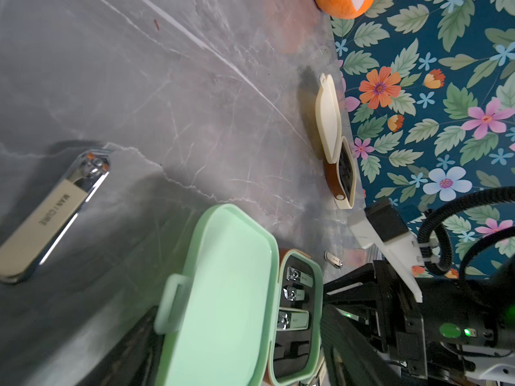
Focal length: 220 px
Toward which side of the frame must the lid at x=327, y=107 be moved to get to the cream-handled clipper at x=24, y=251? Say left or right. left
In the camera frame, which vertical direction should the end effector take to move away from the lid at x=327, y=107: up or down? down
Look at the cream-handled clipper at x=24, y=251. Is the lid at x=327, y=107 farther from the camera than that, or closer? farther
